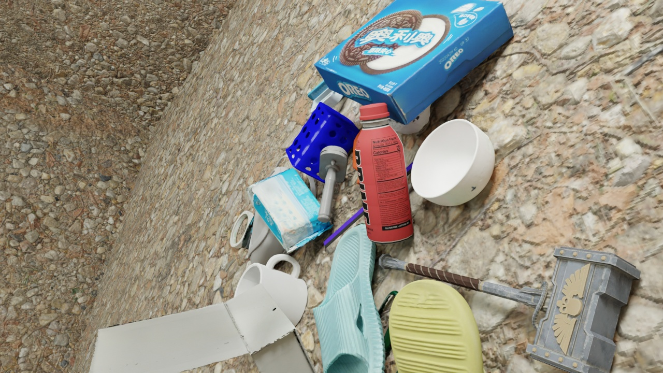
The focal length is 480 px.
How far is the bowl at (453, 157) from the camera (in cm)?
57.6
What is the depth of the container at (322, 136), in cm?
87.1
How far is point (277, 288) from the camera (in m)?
0.748
